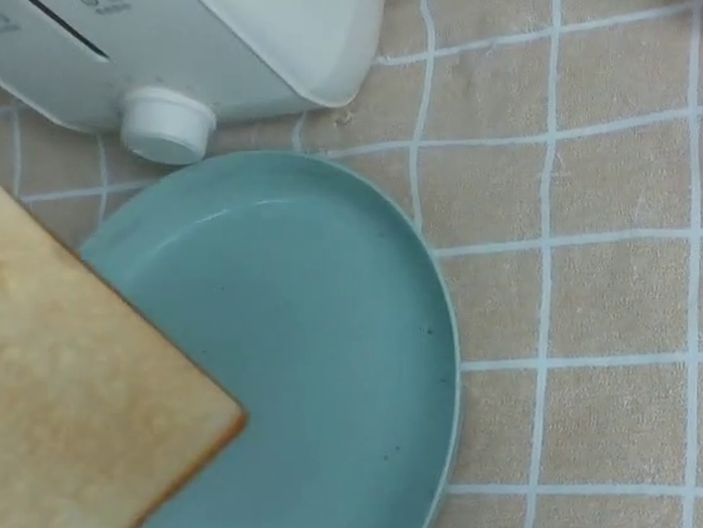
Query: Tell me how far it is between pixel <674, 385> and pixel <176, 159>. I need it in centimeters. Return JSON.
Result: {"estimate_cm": 19.0}
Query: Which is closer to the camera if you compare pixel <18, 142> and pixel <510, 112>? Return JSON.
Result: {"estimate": "pixel <510, 112>"}
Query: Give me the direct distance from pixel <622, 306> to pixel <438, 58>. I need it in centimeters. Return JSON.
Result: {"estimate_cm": 12.1}
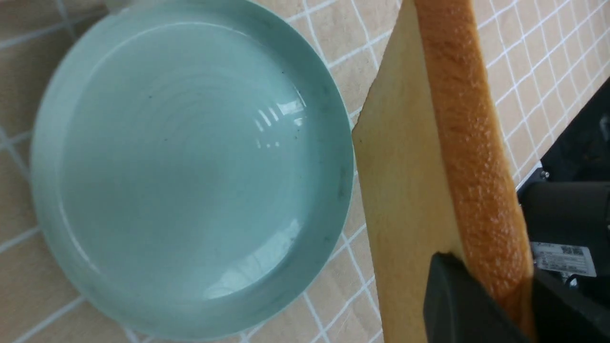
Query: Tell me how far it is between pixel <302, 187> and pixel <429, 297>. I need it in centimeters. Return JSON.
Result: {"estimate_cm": 19.2}
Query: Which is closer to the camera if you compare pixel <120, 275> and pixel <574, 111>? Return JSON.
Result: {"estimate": "pixel <120, 275>"}
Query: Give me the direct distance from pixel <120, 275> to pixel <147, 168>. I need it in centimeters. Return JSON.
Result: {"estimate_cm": 5.8}
